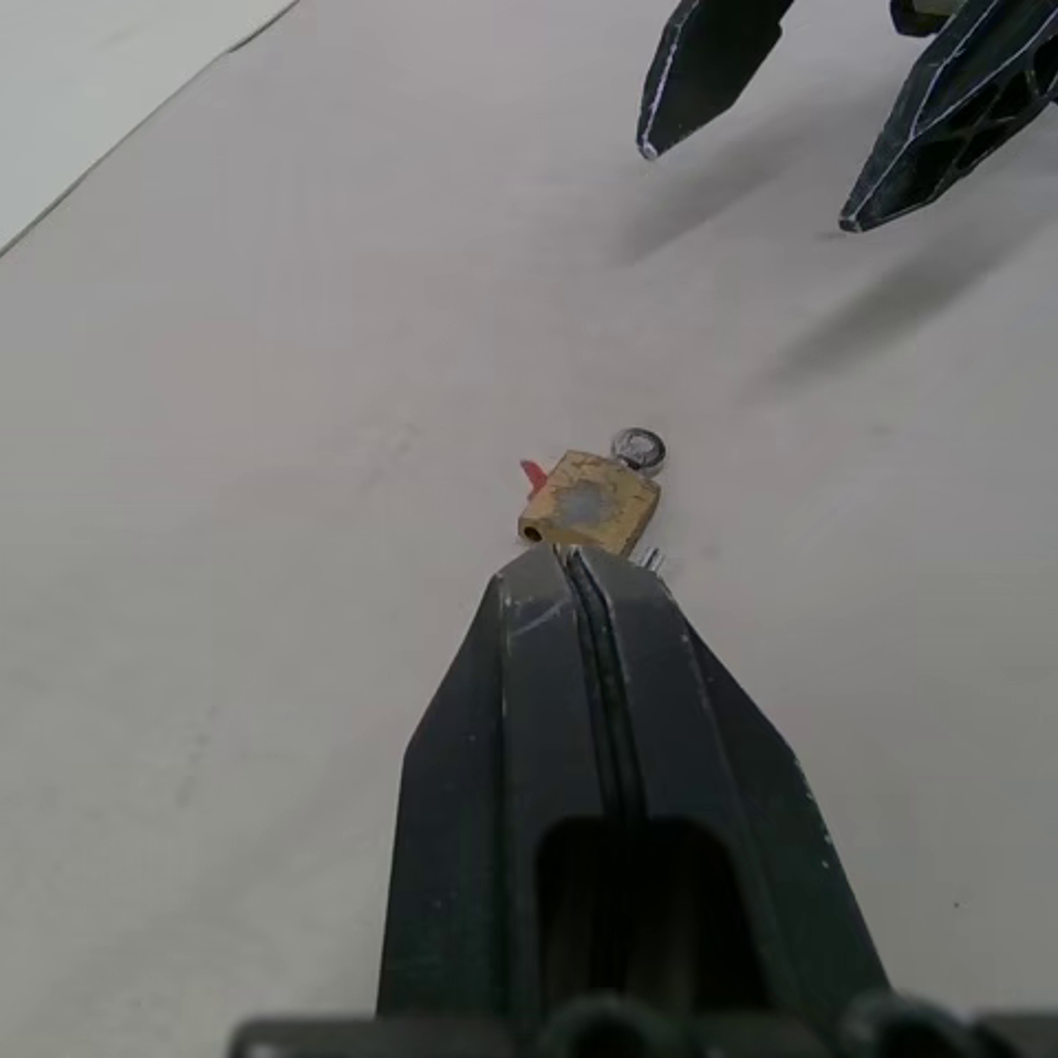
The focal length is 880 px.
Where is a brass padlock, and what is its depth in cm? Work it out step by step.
Location: (594, 501)
Edge pixels: (547, 479), (658, 496)
Apparent size = √((658 − 547)² + (496 − 479)²) = 112 px
Real size ≈ 2.5 cm
Distance = focal length × real size / apparent size = 880 × 2.5 / 112 = 19.6 cm
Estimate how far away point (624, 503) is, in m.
0.191
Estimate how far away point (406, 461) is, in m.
0.218
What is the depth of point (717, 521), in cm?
19.7
